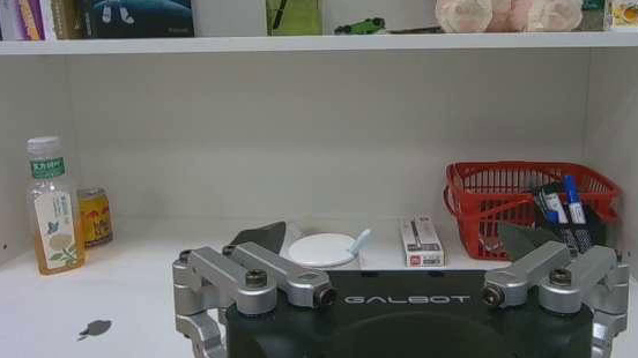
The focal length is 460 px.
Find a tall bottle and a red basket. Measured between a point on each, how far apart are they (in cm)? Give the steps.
Tall bottle: at (50, 194), depth ≈ 65.6 cm
Red basket: at (479, 206), depth ≈ 66.9 cm
Difference in the image plane ≈ 62.7 cm
Depth difference = 66.9 − 65.6 = 1.3 cm
Total distance = √(difference in the image plane² + depth difference²) = √(62.7² + 1.3²) = 62.7 cm
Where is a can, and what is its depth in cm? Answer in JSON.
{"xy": [94, 200], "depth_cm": 75.5}
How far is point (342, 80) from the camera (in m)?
0.822
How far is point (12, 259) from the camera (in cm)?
72.1
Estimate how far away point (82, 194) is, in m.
0.733
